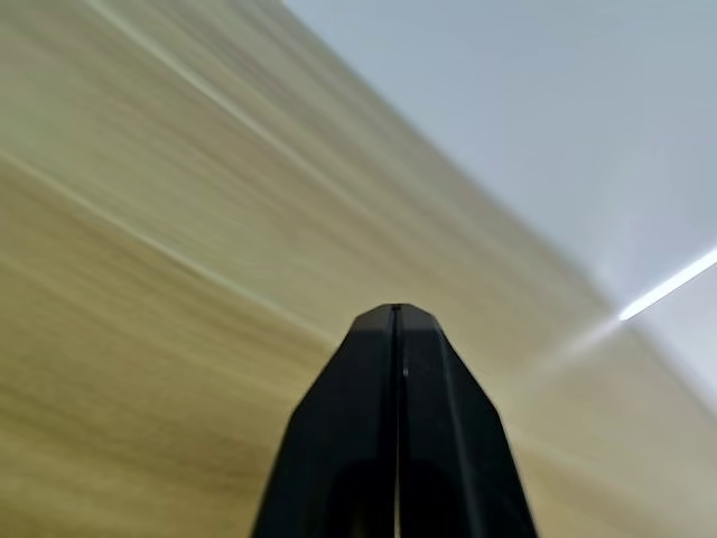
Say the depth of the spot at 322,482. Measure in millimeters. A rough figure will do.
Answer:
Around 52 mm
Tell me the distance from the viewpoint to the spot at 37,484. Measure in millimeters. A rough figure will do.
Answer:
Around 87 mm
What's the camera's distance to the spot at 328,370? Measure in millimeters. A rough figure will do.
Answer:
Around 68 mm
